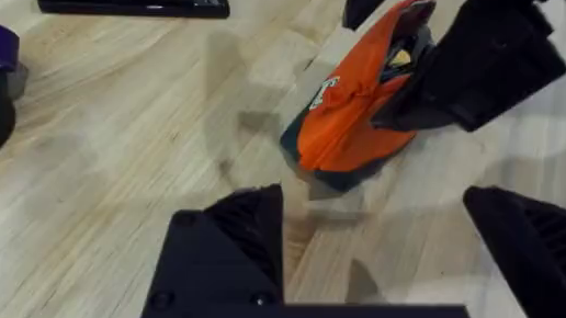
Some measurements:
Taking depth into account, what's the distance between the bag at <359, 94> and pixel <117, 170>? A rough figure will do. Spell it out. Answer: Twenty centimetres.
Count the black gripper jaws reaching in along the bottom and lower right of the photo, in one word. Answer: Two
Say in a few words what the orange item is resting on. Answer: A light wooden surface
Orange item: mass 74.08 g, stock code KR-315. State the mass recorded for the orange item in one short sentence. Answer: The orange item's recorded mass is 74.08 g.
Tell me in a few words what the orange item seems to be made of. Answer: Soft fabric
